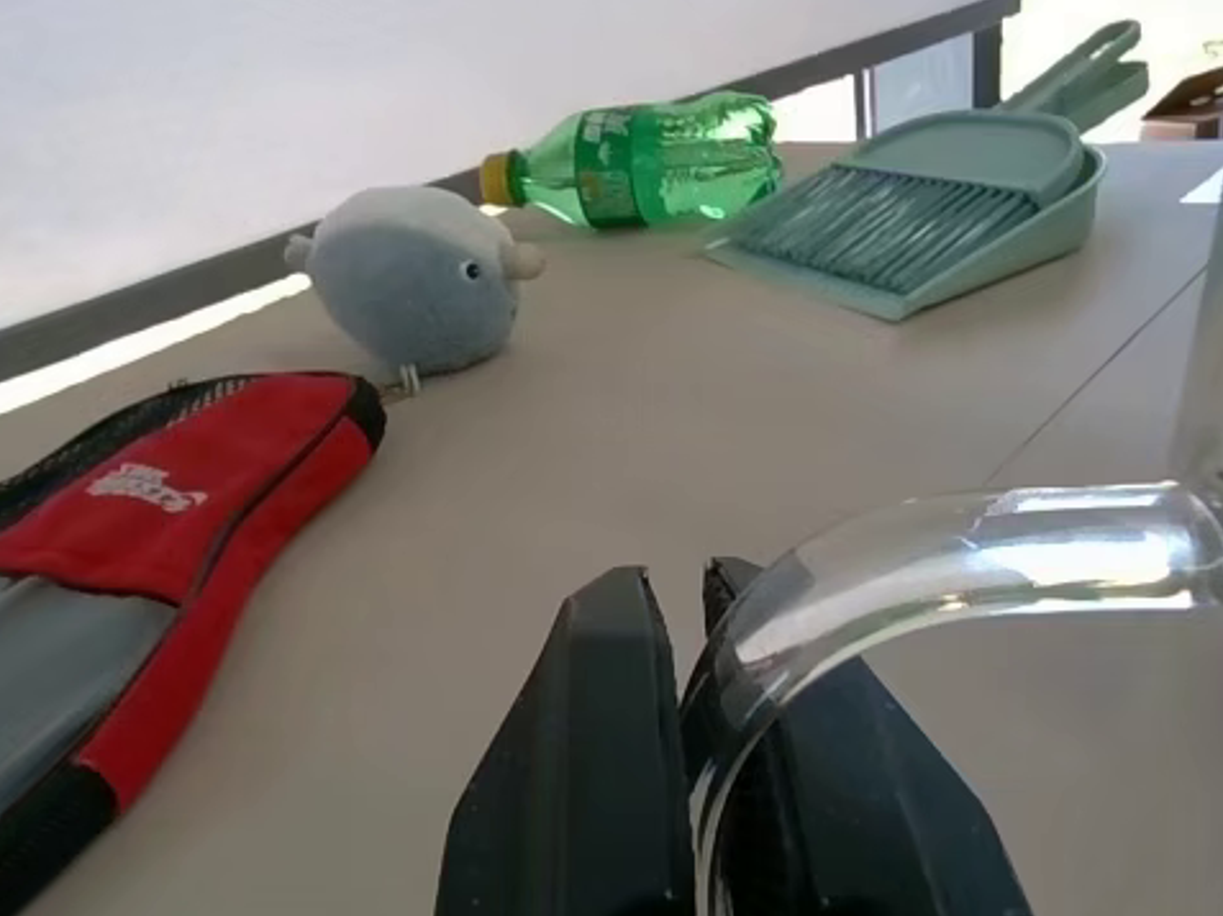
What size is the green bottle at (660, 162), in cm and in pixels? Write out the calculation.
True size ≈ 16.3 cm
Edge pixels: (484, 188), (771, 147)
Size in pixels = √((771 - 484)² + (188 - 147)²) = 290 px
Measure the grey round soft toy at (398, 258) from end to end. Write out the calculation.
True size ≈ 8.2 cm
Edge pixels: (336, 210), (504, 340)
Size in pixels = √((504 - 336)² + (340 - 210)²) = 212 px
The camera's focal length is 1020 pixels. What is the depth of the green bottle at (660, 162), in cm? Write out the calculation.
Depth = focal length × true size / size in pixels = 1020 × 16.3 / 290 = 57.3 cm
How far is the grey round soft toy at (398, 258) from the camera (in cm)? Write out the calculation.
Depth = focal length × true size / size in pixels = 1020 × 8.2 / 212 = 39.5 cm
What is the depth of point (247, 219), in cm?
68.3
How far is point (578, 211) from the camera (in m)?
0.561
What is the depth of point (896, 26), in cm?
118.9
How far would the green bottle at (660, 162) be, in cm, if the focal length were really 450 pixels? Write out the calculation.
Depth = focal length × true size / size in pixels = 450 × 16.3 / 290 = 25.3 cm
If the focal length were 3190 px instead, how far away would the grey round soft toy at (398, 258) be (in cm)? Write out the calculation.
Depth = focal length × true size / size in pixels = 3190 × 8.2 / 212 = 123.4 cm
